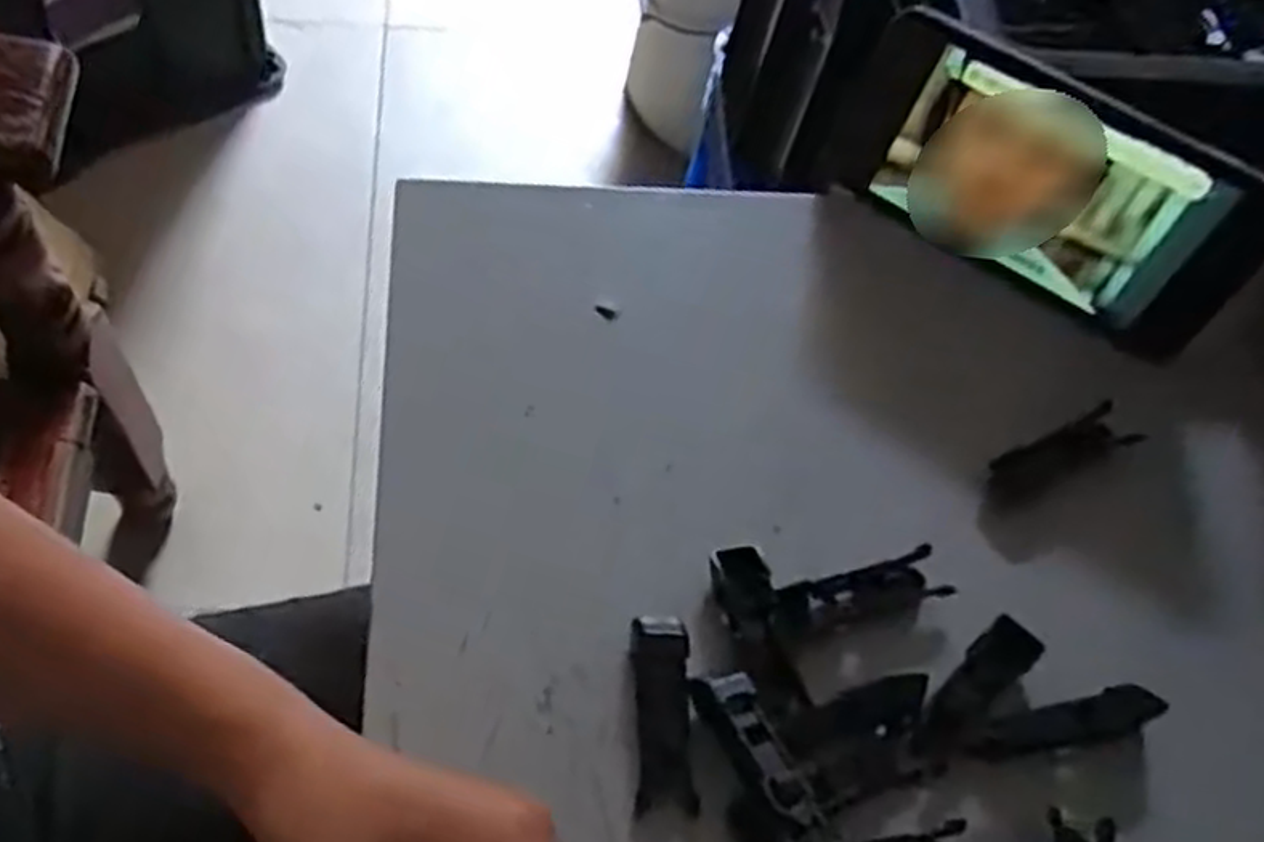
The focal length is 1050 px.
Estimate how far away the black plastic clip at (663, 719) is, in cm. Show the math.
Endpoints: (659, 618), (666, 807)
Physical span ≈ 6.4 cm
Span in the image = √((666 − 659)² + (807 − 618)²) = 189 px
Depth = focal length × physical span / span in the image = 1050 × 6.4 / 189 = 35.6 cm
